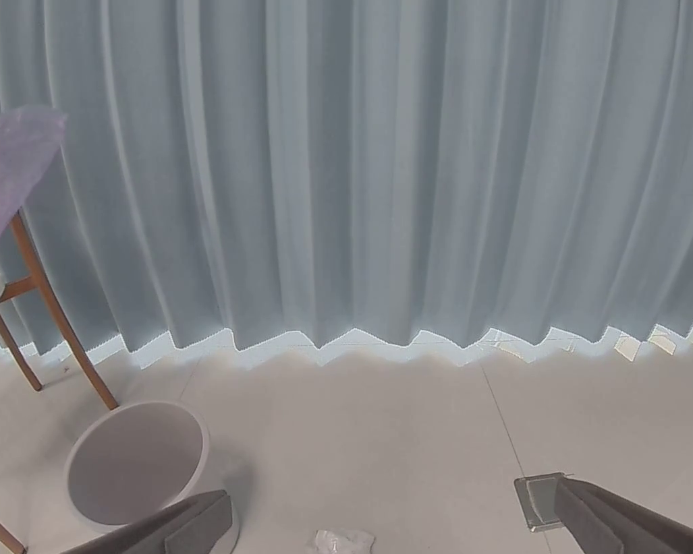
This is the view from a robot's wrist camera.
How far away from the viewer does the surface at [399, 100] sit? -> about 65.0 cm
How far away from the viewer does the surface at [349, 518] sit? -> about 52.6 cm
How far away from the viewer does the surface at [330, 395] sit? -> about 80.1 cm
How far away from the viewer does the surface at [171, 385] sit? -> about 86.9 cm
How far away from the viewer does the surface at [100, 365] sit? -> about 96.8 cm
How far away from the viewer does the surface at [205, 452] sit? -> about 39.8 cm
